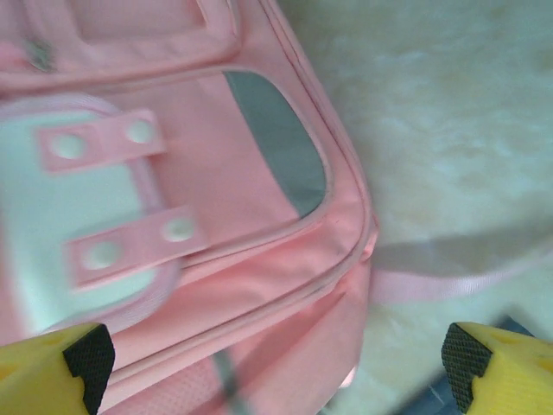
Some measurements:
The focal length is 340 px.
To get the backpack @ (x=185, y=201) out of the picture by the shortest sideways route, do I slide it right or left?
Left
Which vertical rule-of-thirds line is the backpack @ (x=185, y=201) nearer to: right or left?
Left
